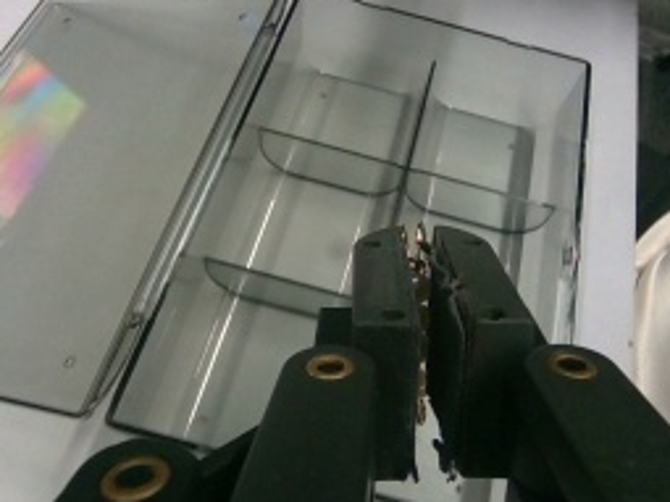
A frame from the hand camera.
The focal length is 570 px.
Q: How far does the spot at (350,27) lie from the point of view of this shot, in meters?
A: roughly 0.247 m
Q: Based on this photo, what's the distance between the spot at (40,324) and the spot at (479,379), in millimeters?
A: roughly 182 mm
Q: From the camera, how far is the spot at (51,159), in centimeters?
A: roughly 24.0 cm
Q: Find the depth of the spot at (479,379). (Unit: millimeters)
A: roughly 74 mm
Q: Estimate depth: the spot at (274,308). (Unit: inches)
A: roughly 8.5 in
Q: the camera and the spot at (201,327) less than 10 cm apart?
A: no
